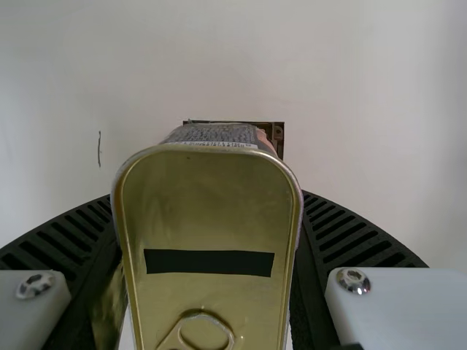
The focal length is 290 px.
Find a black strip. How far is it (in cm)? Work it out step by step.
Pixel: (208, 262)
Edge pixels: (145, 260), (272, 264)
Size in the image = √((272 - 145)² + (264 - 260)²) = 127 px
Real size ≈ 4.2 cm
Distance = focal length × real size / size in the image = 290 × 4.2 / 127 = 9.6 cm
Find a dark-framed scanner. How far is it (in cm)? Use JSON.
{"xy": [279, 131], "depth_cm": 16.0}
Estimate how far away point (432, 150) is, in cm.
15.2
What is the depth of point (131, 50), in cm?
15.8
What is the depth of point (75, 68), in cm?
16.6
